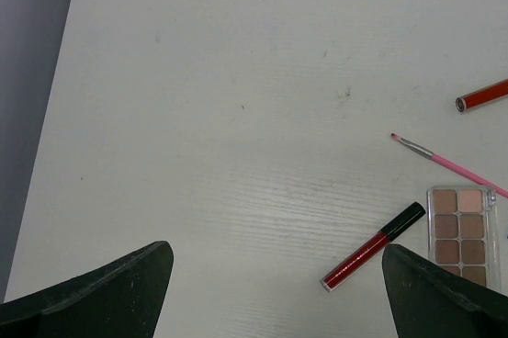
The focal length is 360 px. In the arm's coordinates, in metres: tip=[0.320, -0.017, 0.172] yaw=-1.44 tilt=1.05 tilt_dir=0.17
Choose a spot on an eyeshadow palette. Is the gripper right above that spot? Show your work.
Eyeshadow palette: pixel (463, 236)
Spot straight below the gripper: (297, 258)
Gap right in the image ≈ 0.135 m
Gap up in the image ≈ 0.017 m
Image right, in the arm's axes = (cos(yaw), sin(yaw)) = (cos(-1.44), sin(-1.44)) = (0.130, -0.991)
Image up, in the arm's axes = (-sin(yaw), cos(yaw)) = (0.991, 0.130)
Move = gap right * image right + gap up * image up = 0.135 * (0.130, -0.991) + 0.017 * (0.991, 0.130) = (0.034, -0.132) m
Goal = tip + move = (0.320, -0.017) + (0.034, -0.132) = (0.354, -0.149) m
Distance to move = sqrt(0.034^2 + (-0.132)^2) = 0.136 m
Lined up (within 0.02 m)? 0.136 >= 0.02, so no
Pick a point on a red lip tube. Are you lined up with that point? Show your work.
Red lip tube: pixel (373, 249)
Spot straight below the gripper: (297, 258)
Gap right in the image ≈ 0.062 m
Gap up in the image ≈ 0.007 m
Image right, in the arm's axes = (cos(yaw), sin(yaw)) = (cos(-1.44), sin(-1.44)) = (0.130, -0.991)
Image up, in the arm's axes = (-sin(yaw), cos(yaw)) = (0.991, 0.130)
Move = gap right * image right + gap up * image up = 0.062 * (0.130, -0.991) + 0.007 * (0.991, 0.130) = (0.015, -0.061) m
Goal = tip + move = (0.320, -0.017) + (0.015, -0.061) = (0.335, -0.078) m
Distance to move = sqrt(0.015^2 + (-0.061)^2) = 0.063 m
Lined up (within 0.02 m)? 0.063 >= 0.02, so no
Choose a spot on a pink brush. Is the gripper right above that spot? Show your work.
Pink brush: pixel (454, 165)
Spot straight below the gripper: (297, 258)
Gap right in the image ≈ 0.132 m
Gap up in the image ≈ 0.076 m
Image right, in the arm's axes = (cos(yaw), sin(yaw)) = (cos(-1.44), sin(-1.44)) = (0.130, -0.991)
Image up, in the arm's axes = (-sin(yaw), cos(yaw)) = (0.991, 0.130)
Move = gap right * image right + gap up * image up = 0.132 * (0.130, -0.991) + 0.076 * (0.991, 0.130) = (0.092, -0.121) m
Goal = tip + move = (0.320, -0.017) + (0.092, -0.121) = (0.412, -0.138) m
Distance to move = sqrt(0.092^2 + (-0.121)^2) = 0.152 m
Lined up (within 0.02 m)? 0.152 >= 0.02, so no
